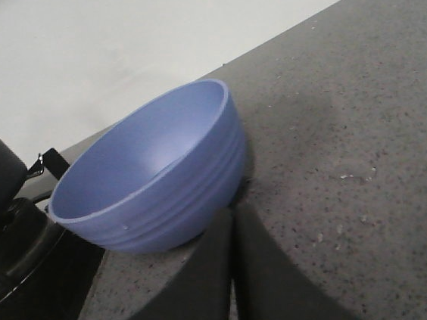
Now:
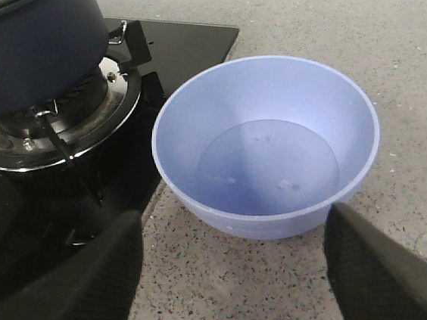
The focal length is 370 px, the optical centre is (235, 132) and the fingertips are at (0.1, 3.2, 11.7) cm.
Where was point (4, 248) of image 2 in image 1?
out of view
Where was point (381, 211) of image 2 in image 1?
[294, 168]
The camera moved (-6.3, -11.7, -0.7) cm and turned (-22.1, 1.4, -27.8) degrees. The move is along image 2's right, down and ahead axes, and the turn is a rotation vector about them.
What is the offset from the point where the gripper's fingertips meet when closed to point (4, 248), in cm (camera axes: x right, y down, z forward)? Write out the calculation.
Same point in image 1: out of view, so can't triangulate
Depth ≈ 28.0 cm
Right of the camera ≈ -17.3 cm
Down from the camera ≈ 8.7 cm
From the fingertips = (right, down, depth) - fingertips = (-17.3, 8.7, 28.0) - (0.1, 3.2, 11.7) = (-17.4, 5.5, 16.3) cm
Would closing now pinch that exact spot? no
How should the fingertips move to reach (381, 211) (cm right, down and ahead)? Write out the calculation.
Same point in image 1: (294, 168)
Lens distortion: small
With the camera's turn undone = (294, 168) rotated by (22.1, -1.4, 27.8) degrees = (297, 50)
Shift in y = 50 - 211 = -161 px
Pixels from centre = 50 - 132 = -82 px
Depth = (focal length · move down - pixels from centre · move ahead) / shift = (370 · (-11.7) - (-82) · (-0.7)) / (-161) = (-4329 - 57.4) / (-161) = -4386.4 / (-161) = 27.2 cm
Right of the camera = (x - centre x) · depth / focal length = (381 - 235) · 27.2 / 370 = 10.7 cm
Down from the camera = (y - centre y) · depth / focal length = (211 - 132) · 27.2 / 370 = 5.8 cm
From the fingertips = (right, down, depth) - fingertips = (10.7, 5.8, 27.2) - (0.1, 3.2, 11.7) = (10.6, 2.6, 15.5) cm
Would closing now pinch that exact spot? no
